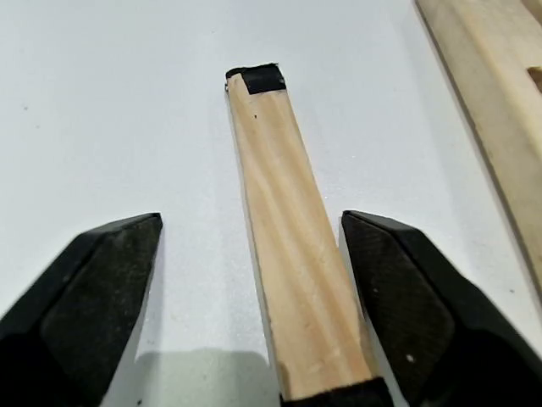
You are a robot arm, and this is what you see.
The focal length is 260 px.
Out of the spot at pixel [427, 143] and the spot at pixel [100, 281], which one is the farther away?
the spot at pixel [427, 143]

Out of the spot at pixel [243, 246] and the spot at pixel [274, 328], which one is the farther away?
the spot at pixel [243, 246]

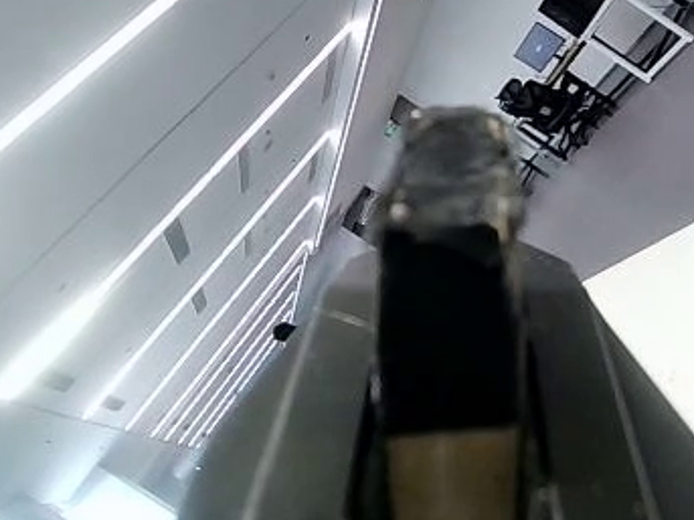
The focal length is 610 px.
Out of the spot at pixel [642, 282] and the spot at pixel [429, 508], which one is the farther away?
the spot at pixel [642, 282]

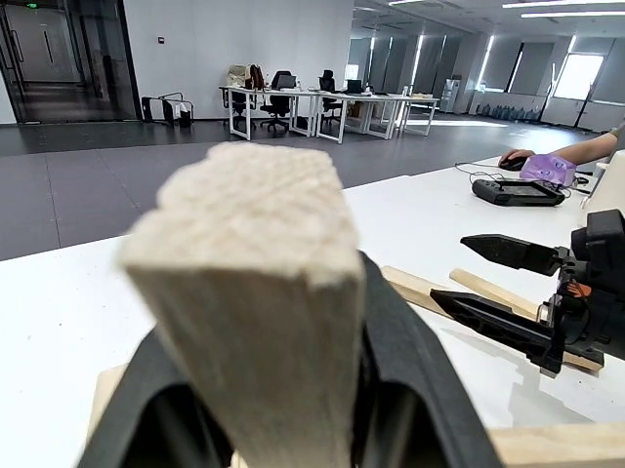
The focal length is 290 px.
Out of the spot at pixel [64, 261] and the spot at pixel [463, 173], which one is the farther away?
the spot at pixel [463, 173]

